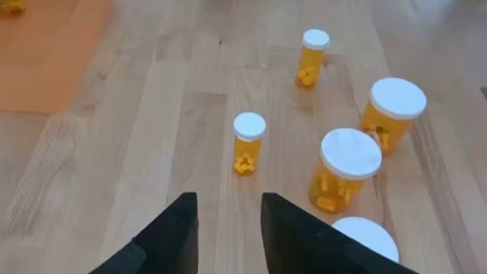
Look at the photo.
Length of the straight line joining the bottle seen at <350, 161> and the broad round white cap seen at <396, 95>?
about 9.0 centimeters
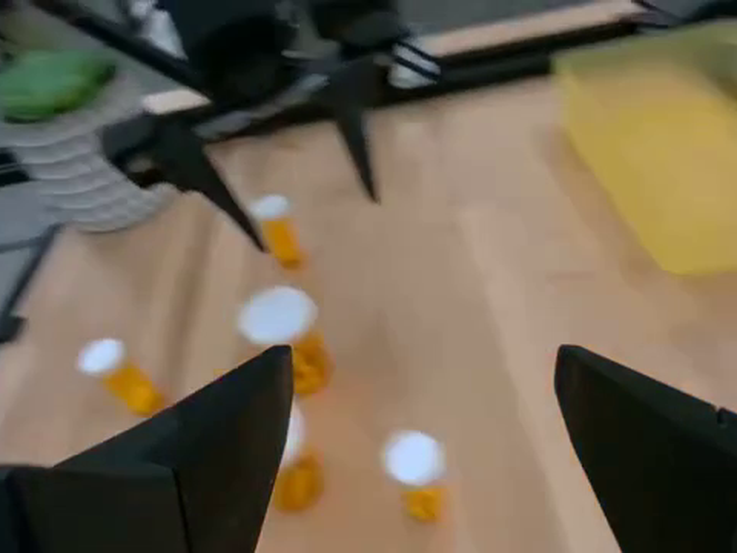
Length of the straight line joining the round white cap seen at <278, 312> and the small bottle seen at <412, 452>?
about 12.2 centimeters
